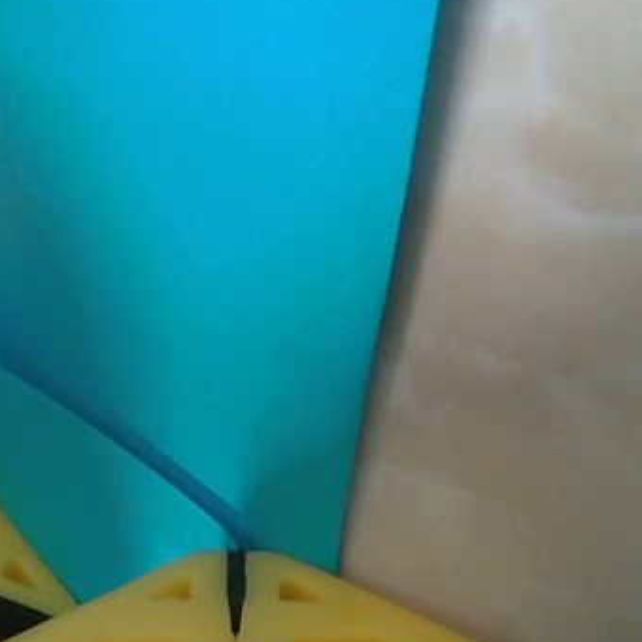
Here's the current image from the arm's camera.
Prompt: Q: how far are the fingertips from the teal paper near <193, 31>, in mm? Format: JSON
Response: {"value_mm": 69}

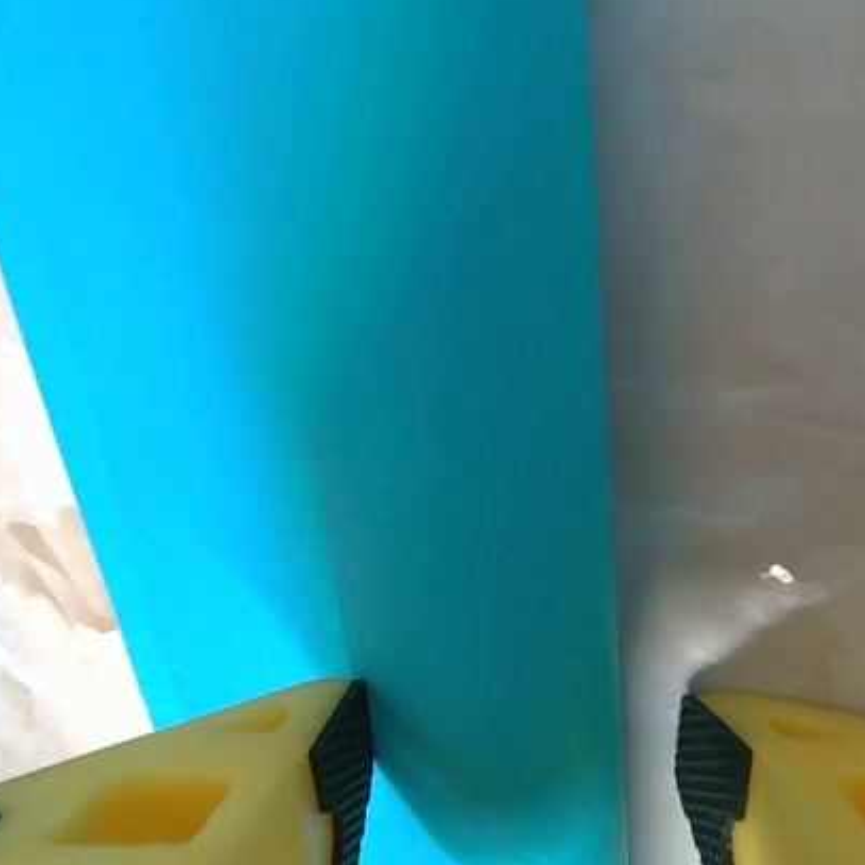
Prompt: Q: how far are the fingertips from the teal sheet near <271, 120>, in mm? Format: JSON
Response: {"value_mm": 68}

